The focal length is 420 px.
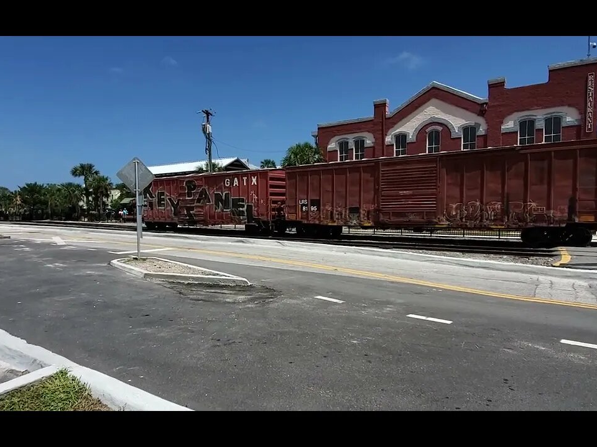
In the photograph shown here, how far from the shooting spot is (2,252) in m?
16.0

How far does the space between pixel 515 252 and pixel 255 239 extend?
10461 mm

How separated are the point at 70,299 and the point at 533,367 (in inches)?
289

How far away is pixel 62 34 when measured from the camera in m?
2.72

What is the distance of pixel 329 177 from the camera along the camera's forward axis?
19.7 meters

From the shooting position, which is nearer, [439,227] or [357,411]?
[357,411]

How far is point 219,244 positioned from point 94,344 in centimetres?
1336

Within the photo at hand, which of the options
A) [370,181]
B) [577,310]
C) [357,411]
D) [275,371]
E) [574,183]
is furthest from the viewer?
[370,181]

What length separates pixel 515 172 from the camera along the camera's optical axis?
15366mm

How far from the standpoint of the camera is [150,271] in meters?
10.1

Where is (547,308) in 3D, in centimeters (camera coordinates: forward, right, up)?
(717, 425, -145)

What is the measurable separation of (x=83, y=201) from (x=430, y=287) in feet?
186

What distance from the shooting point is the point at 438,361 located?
4.58 m

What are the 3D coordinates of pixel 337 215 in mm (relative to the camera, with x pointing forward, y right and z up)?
(19561, 1820, 363)

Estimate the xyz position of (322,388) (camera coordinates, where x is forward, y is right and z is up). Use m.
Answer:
(3.86, 0.22, -1.54)

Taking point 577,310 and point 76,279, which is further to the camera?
point 76,279

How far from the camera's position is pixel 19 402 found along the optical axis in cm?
315

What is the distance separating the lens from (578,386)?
3941 mm

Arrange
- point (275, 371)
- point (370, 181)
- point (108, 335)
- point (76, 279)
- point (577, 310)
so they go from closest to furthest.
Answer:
point (275, 371) → point (108, 335) → point (577, 310) → point (76, 279) → point (370, 181)

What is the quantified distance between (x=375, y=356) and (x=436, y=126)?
1225 inches

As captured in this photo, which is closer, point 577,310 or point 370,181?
point 577,310

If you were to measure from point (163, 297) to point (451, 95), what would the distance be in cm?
3026

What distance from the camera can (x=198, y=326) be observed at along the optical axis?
5.85 meters
